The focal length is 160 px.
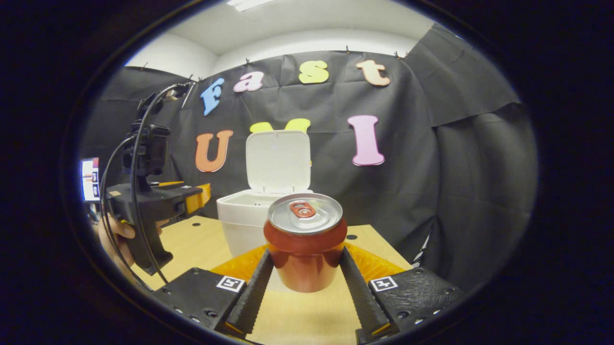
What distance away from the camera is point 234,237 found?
0.867 feet

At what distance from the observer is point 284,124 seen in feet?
2.576

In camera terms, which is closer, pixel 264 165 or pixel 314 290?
pixel 314 290

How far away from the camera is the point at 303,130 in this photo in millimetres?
774

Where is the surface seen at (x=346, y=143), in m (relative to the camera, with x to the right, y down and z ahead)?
(0.188, -0.206, 0.740)

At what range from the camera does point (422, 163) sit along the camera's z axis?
0.667 metres

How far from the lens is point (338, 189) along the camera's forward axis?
76.0 cm

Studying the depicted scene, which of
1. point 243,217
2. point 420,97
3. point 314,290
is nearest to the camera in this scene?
point 314,290

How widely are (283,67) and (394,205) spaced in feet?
3.922

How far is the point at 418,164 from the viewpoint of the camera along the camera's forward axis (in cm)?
67.5

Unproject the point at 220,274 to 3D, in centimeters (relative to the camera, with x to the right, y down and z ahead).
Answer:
(-5.5, 6.8, 6.5)

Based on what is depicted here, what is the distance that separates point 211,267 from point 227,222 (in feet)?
1.023

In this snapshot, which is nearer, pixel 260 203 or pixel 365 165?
pixel 260 203

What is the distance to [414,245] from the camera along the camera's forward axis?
69.4 cm

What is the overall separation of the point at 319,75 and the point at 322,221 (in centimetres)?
99.8

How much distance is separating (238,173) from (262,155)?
18.97 inches

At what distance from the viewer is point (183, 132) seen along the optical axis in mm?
814

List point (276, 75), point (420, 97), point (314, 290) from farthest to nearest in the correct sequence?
point (276, 75) → point (420, 97) → point (314, 290)

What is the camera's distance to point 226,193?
2.717ft

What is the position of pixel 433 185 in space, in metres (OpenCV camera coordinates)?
(0.706, 0.039, 0.655)

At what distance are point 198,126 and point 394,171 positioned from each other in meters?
1.303

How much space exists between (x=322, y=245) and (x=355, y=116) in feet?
2.601

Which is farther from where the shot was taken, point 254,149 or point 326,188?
point 326,188
